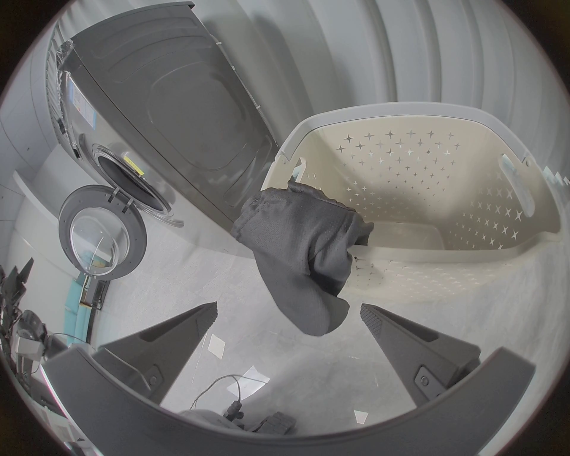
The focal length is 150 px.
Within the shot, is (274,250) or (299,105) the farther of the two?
(299,105)

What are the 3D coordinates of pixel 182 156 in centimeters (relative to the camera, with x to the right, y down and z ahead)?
(-20.5, -14.2, 25.3)

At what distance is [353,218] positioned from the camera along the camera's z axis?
11.2 cm

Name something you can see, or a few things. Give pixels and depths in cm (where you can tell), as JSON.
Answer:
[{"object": "basket", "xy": [416, 113]}, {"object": "garment", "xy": [297, 250], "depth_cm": 11.3}]

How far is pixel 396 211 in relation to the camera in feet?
1.26

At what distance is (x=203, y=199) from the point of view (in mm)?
309

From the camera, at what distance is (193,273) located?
2.319 ft

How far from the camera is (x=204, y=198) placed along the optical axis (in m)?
0.31

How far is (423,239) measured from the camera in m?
0.35

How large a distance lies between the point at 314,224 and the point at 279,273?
0.05 meters

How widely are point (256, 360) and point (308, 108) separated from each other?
2.955 ft

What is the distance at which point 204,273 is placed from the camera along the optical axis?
26.46 inches

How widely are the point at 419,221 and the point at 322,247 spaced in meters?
0.46

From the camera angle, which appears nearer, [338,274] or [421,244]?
[338,274]

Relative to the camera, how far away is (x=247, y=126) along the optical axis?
0.40 m

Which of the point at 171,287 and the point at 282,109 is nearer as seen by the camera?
the point at 282,109

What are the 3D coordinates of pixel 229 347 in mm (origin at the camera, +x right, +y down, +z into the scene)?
(-192, 413, 430)

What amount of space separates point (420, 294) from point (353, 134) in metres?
0.34
